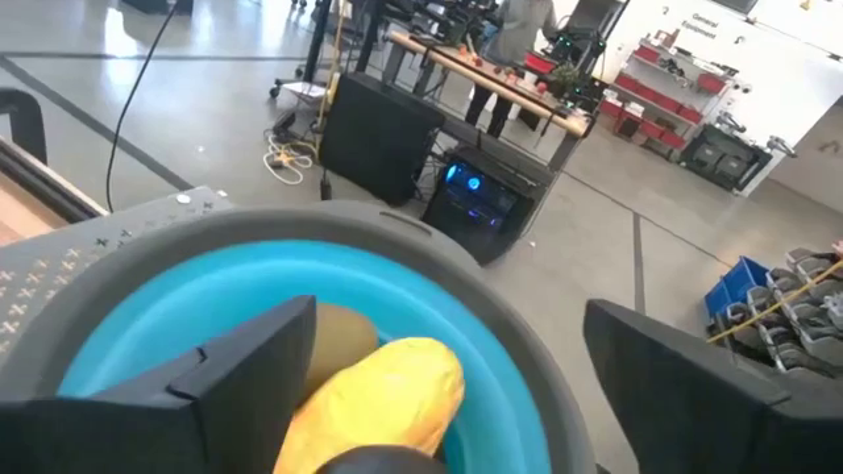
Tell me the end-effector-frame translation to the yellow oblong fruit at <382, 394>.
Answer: Measured from the fingertips in the gripper's frame, the yellow oblong fruit at <382, 394> lies 0.024 m to the left, 0.056 m down and 0.034 m forward.
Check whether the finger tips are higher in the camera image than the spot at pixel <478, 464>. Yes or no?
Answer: Yes.
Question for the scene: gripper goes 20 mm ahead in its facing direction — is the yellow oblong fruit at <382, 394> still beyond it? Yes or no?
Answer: yes
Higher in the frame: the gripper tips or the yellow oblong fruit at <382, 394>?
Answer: In the frame, the gripper tips appear higher than the yellow oblong fruit at <382, 394>.
